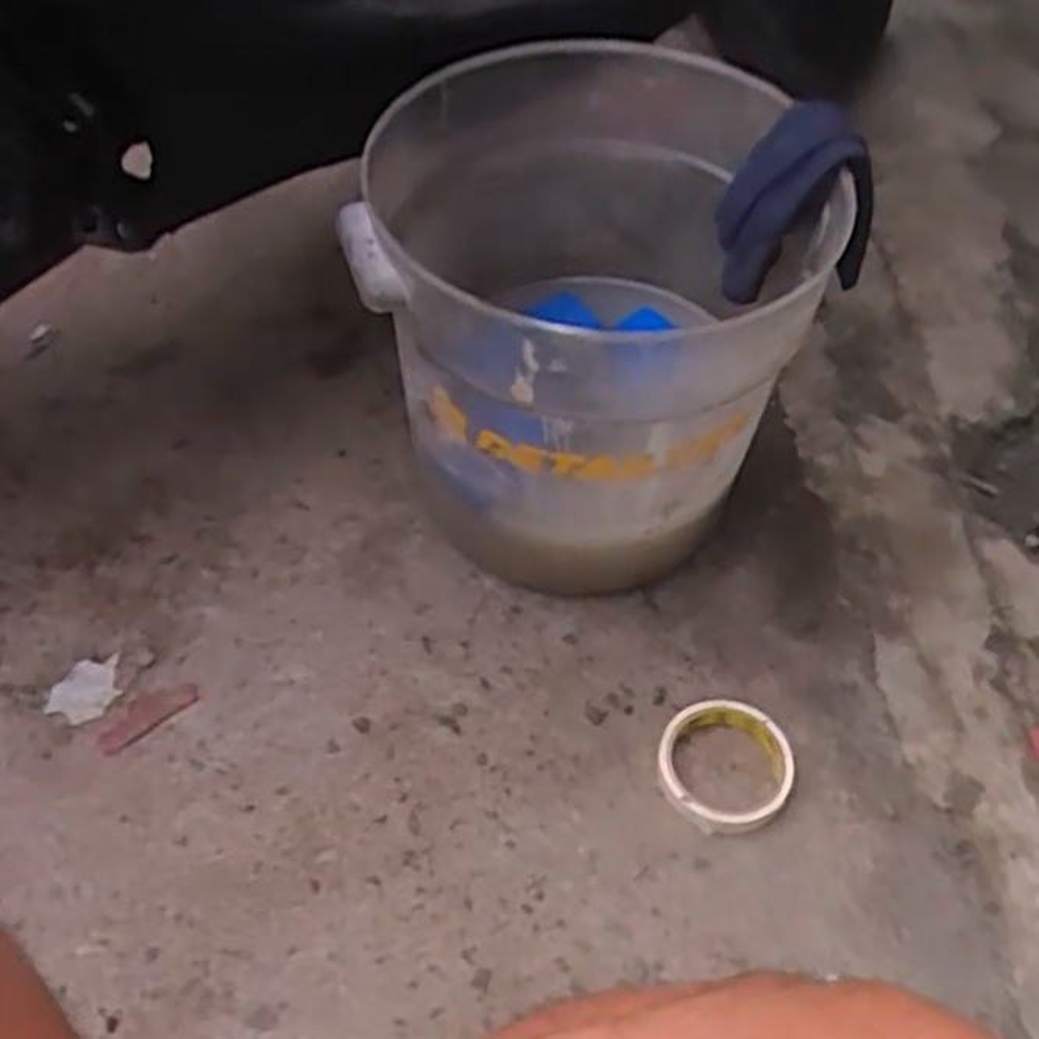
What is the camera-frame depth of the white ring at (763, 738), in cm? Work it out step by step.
Edges: (657, 766), (795, 766)
Physical span across the line of sight ≈ 9.8 cm
Span in the image = 795 − 657 = 138 px
Focal length ≈ 1050 px
Depth = focal length × physical span ÷ span in the image = 1050 × 9.8 ÷ 138 = 74.6 cm
